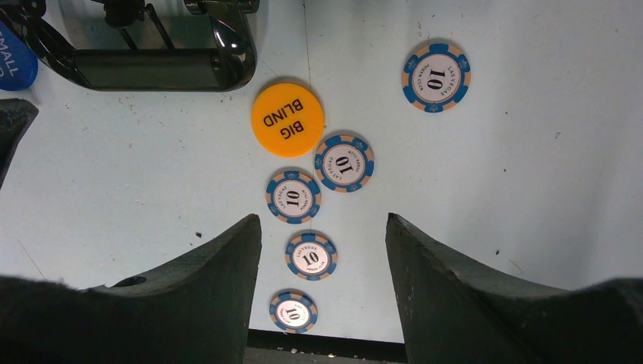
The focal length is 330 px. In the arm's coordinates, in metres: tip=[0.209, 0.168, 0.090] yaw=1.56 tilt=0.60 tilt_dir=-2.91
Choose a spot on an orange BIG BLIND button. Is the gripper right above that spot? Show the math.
Orange BIG BLIND button: pixel (286, 109)
Spot straight below the gripper: (342, 175)
Error right in the image ≈ -0.035 m
Error up in the image ≈ 0.044 m
Image right, in the arm's axes = (cos(yaw), sin(yaw)) = (cos(1.56), sin(1.56)) = (0.011, 1.000)
Image up, in the arm's axes = (-sin(yaw), cos(yaw)) = (-1.000, 0.011)
Move = error right × image right + error up × image up = -0.035 × (0.011, 1.000) + 0.044 × (-1.000, 0.011) = (-0.044, -0.035) m
Target = tip + move = (0.209, 0.168) + (-0.044, -0.035) = (0.165, 0.133) m
Length of the move = √((-0.044)² + (-0.035)²) = 0.056 m
Lined up (within 0.02 m)? 0.056 ≥ 0.02, so no
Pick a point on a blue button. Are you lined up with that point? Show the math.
Blue button: pixel (19, 60)
Spot straight below the gripper: (342, 175)
Error right in the image ≈ -0.225 m
Error up in the image ≈ 0.076 m
Image right, in the arm's axes = (cos(yaw), sin(yaw)) = (cos(1.56), sin(1.56)) = (0.011, 1.000)
Image up, in the arm's axes = (-sin(yaw), cos(yaw)) = (-1.000, 0.011)
Move = error right × image right + error up × image up = -0.225 × (0.011, 1.000) + 0.076 × (-1.000, 0.011) = (-0.078, -0.224) m
Target = tip + move = (0.209, 0.168) + (-0.078, -0.224) = (0.131, -0.056) m
Length of the move = √((-0.078)² + (-0.224)²) = 0.237 m
Lined up (within 0.02 m)? 0.237 ≥ 0.02, so no
